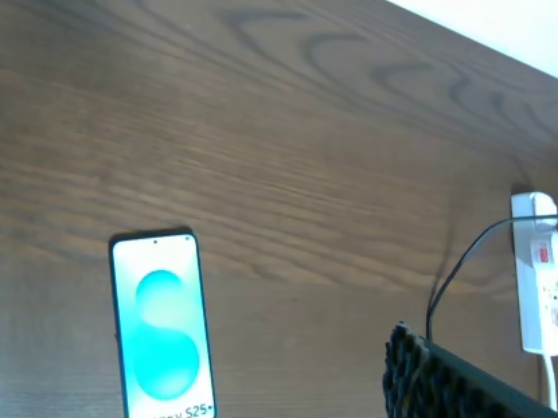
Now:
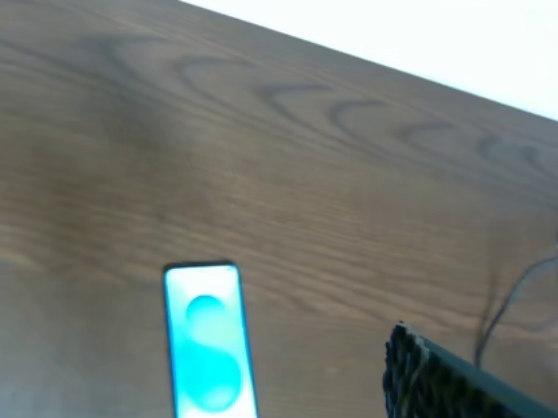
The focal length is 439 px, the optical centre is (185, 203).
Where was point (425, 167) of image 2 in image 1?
[398, 114]
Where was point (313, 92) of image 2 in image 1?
[287, 20]
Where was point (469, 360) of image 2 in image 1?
[422, 318]
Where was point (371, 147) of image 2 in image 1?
[346, 90]
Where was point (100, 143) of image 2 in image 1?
[25, 81]
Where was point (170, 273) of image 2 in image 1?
[118, 246]
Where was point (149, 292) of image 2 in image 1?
[91, 270]
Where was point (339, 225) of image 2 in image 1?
[307, 181]
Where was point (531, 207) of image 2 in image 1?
[492, 158]
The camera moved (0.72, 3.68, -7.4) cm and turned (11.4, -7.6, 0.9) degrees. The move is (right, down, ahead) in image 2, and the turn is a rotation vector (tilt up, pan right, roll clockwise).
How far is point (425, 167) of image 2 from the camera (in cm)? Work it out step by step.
Match in image 1: (398, 114)
Lens distortion: small
Without the rotation = (398, 114) rotated by (-11.4, 7.6, -0.9) degrees = (469, 195)
Parallax in x = 469 - 425 = 44 px
Pixels from centre = 469 - 185 = 284 px
Depth = (focal length * move right - pixels from centre * move ahead) / parallax = (439 * 0.72 - 284 * (-7.4)) / 44 = (316.08 - (-2101.6)) / 44 = 2417.68 / 44 = 54.9 cm
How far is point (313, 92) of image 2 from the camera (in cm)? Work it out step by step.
Match in image 1: (287, 20)
Lens distortion: small
Without the rotation = (287, 20) rotated by (-11.4, 7.6, -0.9) degrees = (340, 109)
Parallax in x = 340 - 313 = 27 px
Pixels from centre = 340 - 185 = 155 px
Depth = (focal length * move right - pixels from centre * move ahead) / parallax = (439 * 0.72 - 155 * (-7.4)) / 27 = (316.08 - (-1147)) / 27 = 1463.08 / 27 = 54.2 cm
